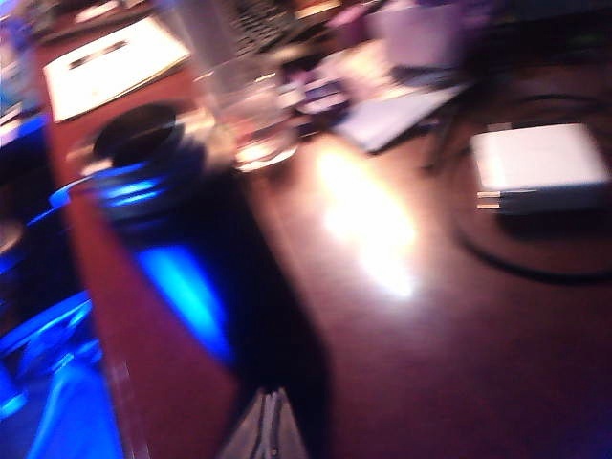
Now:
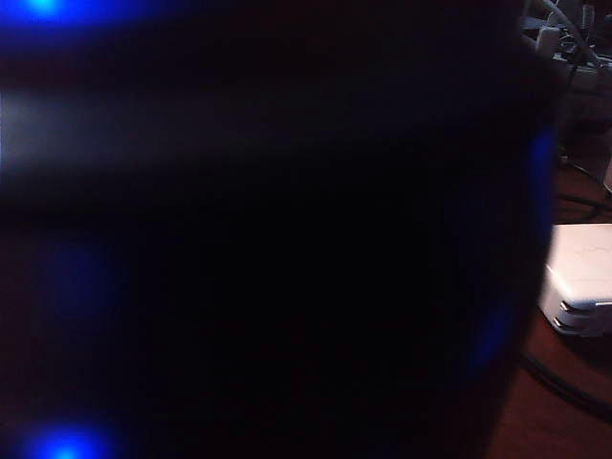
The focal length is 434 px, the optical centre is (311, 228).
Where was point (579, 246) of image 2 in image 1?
[531, 146]
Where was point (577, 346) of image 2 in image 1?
[504, 221]
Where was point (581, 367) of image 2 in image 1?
[498, 235]
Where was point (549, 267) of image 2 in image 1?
[494, 165]
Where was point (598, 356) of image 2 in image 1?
[516, 228]
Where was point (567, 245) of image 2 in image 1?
[521, 146]
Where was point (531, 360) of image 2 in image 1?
[462, 231]
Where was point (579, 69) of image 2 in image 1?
out of view
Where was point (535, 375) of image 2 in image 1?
[460, 240]
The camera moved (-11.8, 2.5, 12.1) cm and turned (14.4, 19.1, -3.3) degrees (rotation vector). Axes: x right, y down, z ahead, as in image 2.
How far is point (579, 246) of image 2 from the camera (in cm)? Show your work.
Match in image 1: (531, 146)
Lens distortion: small
With the camera's turn undone = (531, 146) rotated by (-14.4, -19.1, 3.3) degrees = (369, 267)
Disparity in x = 369 - 579 = -210 px
Pixels from centre = 369 - 311 = 58 px
Depth = (focal length × move right - pixels from centre × move ahead) / disparity = (434 × (-11.8) - 58 × 12.1) / (-210) = (-5121.2 - 701.8) / (-210) = -5823 / (-210) = 27.7 cm
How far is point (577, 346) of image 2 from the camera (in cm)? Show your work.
Match in image 1: (504, 221)
Lens distortion: small
With the camera's turn undone = (504, 221) rotated by (-14.4, -19.1, 3.3) degrees = (348, 335)
Disparity in x = 348 - 577 = -229 px
Pixels from centre = 348 - 311 = 37 px
Depth = (focal length × move right - pixels from centre × move ahead) / disparity = (434 × (-11.8) - 37 × 12.1) / (-229) = (-5121.2 - 447.7) / (-229) = -5568.9 / (-229) = 24.3 cm
